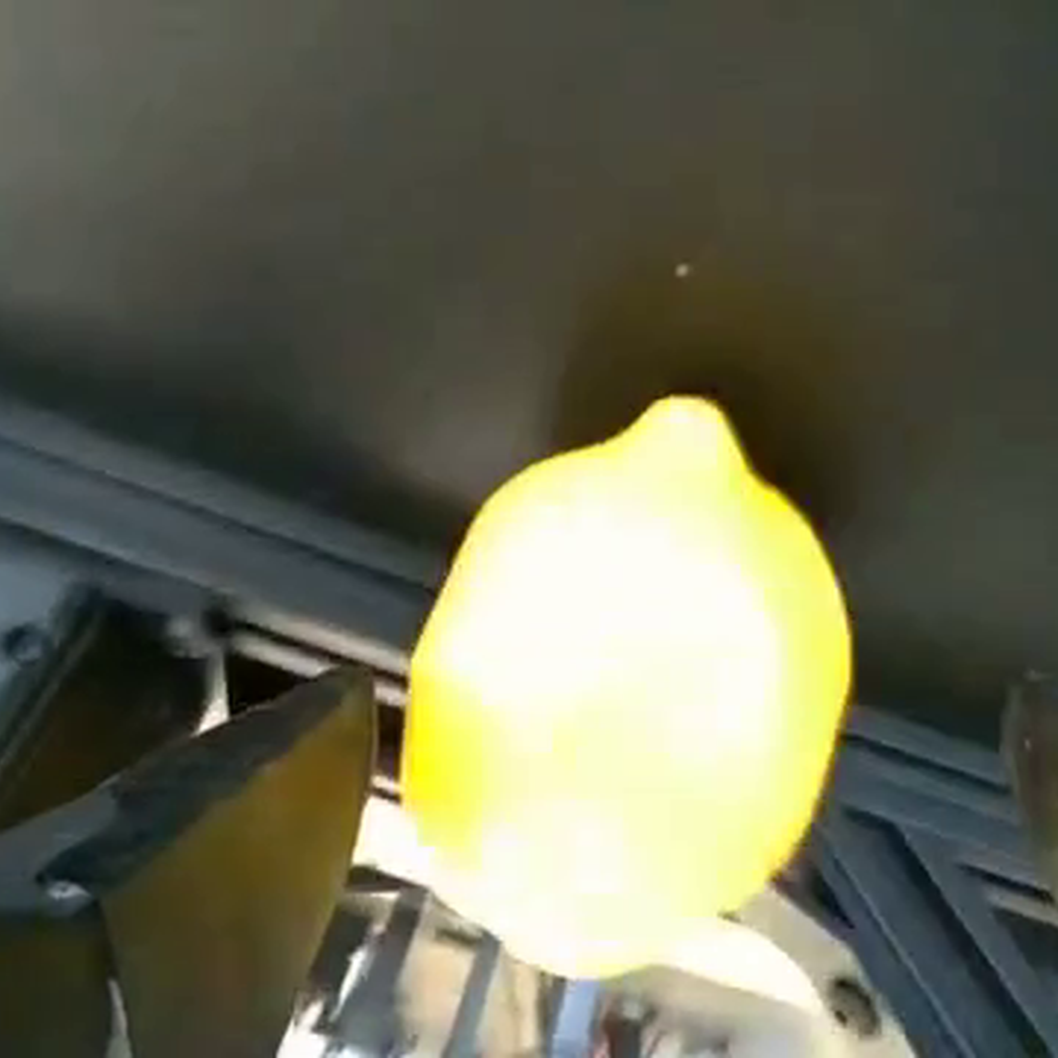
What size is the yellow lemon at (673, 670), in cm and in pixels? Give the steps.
Physical size ≈ 5.6 cm
Opposite edges: (409, 806), (835, 588)
Apparent size = sqrt((835 - 409)^2 + (806 - 588)^2) = 479 px
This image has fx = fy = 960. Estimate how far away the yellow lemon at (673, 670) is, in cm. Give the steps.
Depth = focal length * physical size / apparent size = 960 * 5.6 / 479 = 11.2 cm
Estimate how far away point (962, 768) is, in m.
0.154
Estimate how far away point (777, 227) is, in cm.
9.9
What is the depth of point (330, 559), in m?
0.149
